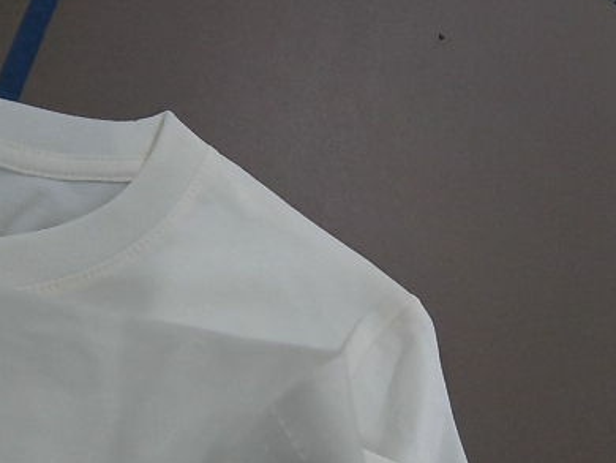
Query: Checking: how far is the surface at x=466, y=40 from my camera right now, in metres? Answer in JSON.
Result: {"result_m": 0.403}
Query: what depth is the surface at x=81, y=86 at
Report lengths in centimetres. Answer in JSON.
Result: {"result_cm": 31.4}
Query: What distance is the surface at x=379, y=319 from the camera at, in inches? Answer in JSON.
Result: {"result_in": 13.1}
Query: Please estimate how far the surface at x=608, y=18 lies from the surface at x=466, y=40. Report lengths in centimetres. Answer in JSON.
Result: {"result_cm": 11.2}
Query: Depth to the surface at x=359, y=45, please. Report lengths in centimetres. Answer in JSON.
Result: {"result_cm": 37.6}
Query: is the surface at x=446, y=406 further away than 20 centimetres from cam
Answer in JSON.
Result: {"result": true}
